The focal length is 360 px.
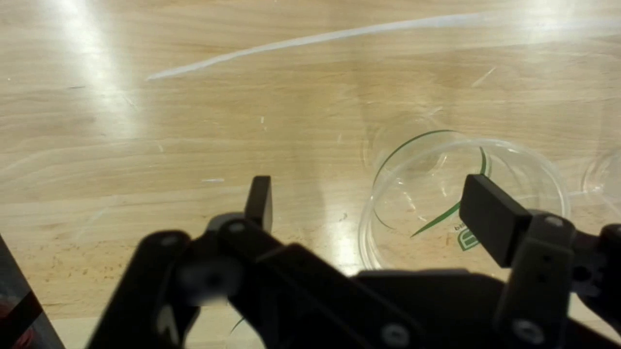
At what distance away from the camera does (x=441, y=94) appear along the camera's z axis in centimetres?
23.9

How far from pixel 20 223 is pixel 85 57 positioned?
0.519 feet

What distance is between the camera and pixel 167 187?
276 mm

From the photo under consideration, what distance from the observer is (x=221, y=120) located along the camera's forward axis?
25.4cm

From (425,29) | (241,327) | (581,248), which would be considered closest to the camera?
(581,248)

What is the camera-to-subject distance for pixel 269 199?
0.15m

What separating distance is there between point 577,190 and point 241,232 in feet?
0.87

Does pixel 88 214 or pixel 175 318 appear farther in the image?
pixel 88 214

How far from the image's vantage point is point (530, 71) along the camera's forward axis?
0.23 metres

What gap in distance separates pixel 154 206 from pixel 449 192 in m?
0.23

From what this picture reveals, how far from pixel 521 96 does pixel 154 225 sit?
0.29m

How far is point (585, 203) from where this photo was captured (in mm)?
265

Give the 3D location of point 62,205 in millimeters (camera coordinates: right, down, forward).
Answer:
(-200, 24, 287)

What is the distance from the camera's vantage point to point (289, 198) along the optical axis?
0.902 ft

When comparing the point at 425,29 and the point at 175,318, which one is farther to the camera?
the point at 425,29

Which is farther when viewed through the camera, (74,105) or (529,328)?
(74,105)

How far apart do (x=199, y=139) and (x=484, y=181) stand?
0.19 m

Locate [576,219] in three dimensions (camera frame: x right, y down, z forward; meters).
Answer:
(0.201, 0.033, 0.271)

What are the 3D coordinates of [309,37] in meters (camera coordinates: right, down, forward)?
(-0.001, -0.090, 0.230)

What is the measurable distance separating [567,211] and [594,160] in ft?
0.14

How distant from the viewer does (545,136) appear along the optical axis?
247mm

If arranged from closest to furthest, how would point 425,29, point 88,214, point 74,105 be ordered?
1. point 425,29
2. point 74,105
3. point 88,214

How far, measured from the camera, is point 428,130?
249 mm
